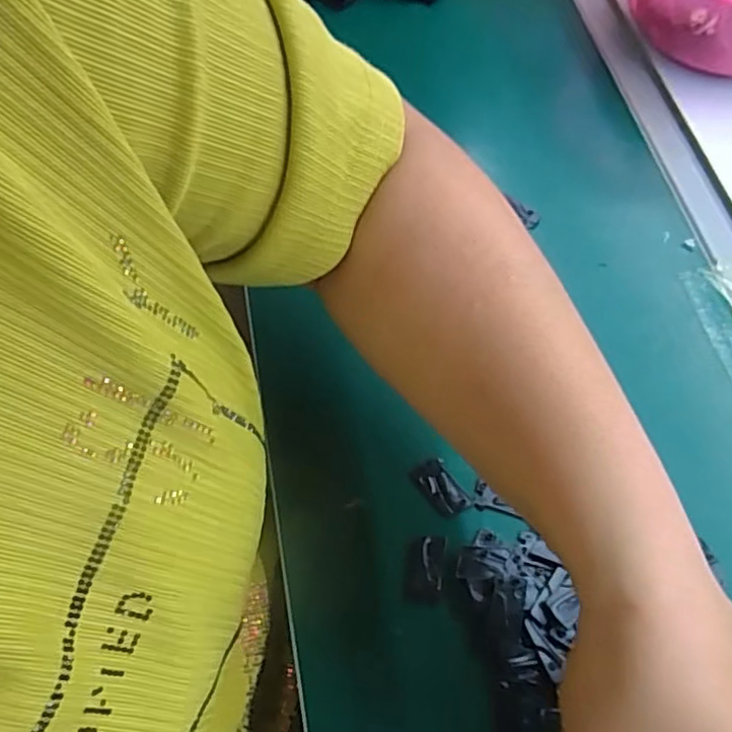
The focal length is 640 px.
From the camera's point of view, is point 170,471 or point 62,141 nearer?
point 62,141

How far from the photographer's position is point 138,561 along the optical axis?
0.639ft

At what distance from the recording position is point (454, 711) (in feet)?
0.961

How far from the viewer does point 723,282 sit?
16.37 inches

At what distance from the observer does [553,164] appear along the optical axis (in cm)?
47.9

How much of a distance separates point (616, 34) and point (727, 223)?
19.0 cm

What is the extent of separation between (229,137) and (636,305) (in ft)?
0.963

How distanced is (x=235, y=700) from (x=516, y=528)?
164 millimetres

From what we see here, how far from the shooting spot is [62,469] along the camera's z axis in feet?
0.598

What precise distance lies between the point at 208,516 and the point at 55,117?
0.407ft

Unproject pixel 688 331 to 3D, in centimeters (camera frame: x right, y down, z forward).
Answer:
(19.8, -1.9, 39.6)

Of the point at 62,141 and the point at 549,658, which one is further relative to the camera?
the point at 549,658

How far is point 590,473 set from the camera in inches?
8.31

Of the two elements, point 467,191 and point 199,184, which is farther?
point 467,191

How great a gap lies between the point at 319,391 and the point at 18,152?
0.700 feet

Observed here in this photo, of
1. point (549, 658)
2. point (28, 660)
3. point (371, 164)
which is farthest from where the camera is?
point (549, 658)

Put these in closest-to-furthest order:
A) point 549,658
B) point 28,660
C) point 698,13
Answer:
point 28,660
point 549,658
point 698,13

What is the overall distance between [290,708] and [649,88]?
1.613ft

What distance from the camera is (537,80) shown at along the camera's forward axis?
1.678 feet

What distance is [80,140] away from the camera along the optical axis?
0.176 m

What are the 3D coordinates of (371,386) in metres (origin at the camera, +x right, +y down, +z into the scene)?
(0.003, 0.014, 0.367)

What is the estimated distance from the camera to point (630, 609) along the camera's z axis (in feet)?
0.648

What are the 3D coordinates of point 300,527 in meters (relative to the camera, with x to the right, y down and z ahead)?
(-0.034, 0.087, 0.333)
